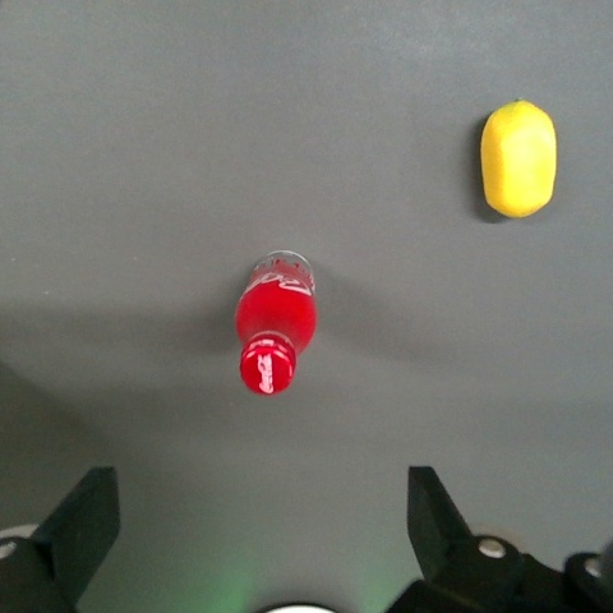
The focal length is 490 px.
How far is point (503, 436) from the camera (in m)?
0.451
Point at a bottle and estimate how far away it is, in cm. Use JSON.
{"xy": [277, 305], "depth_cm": 28.4}
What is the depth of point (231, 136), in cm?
38.3
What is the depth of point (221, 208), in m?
0.399
